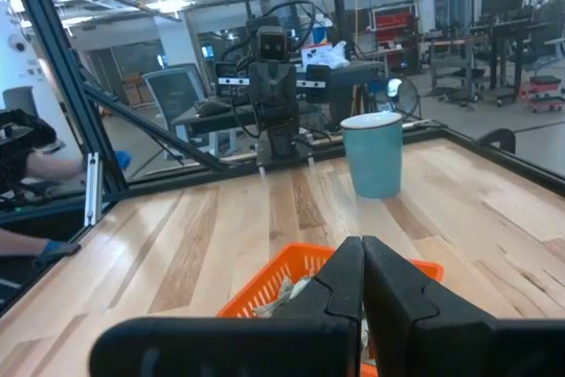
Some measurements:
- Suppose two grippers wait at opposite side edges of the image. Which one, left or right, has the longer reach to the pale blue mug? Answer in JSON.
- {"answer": "left"}
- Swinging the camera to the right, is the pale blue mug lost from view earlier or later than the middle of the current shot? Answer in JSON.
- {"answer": "later"}
